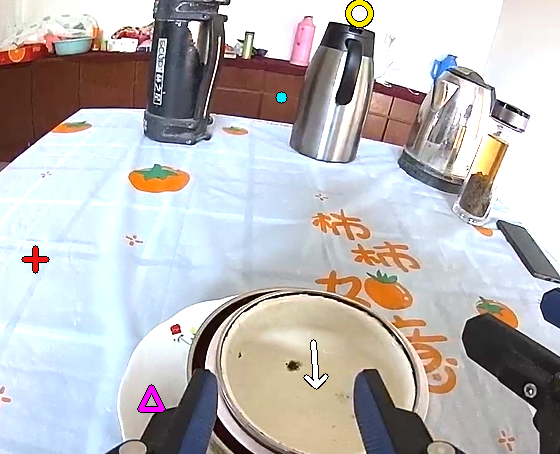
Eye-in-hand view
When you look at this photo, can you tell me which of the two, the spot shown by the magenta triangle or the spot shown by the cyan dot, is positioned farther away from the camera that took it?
the spot shown by the cyan dot
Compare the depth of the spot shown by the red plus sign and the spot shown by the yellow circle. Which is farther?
the spot shown by the yellow circle
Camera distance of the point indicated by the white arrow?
206 mm
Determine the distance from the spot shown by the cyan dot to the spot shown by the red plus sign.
2093 mm
